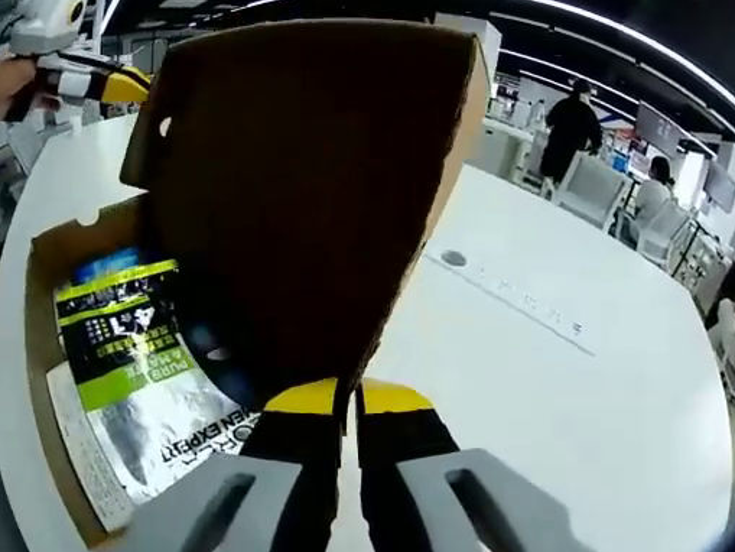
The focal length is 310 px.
In this picture, how far from the camera is pixel column 556, row 451? 0.211 metres.
Depth check: which is nearer the camera, pixel column 462, row 318 or pixel column 507, row 477? Pixel column 507, row 477.
Between pixel column 123, row 58 and pixel column 539, row 172, which is at greater depth? Pixel column 123, row 58.
Tell me the distance from the viewpoint to pixel column 129, row 211. 0.245 metres.
What's the distance from my viewpoint to pixel column 605, row 181? 1.446 metres.
How far are pixel column 129, row 211 and pixel column 539, row 172 from each other? 2.925 metres.
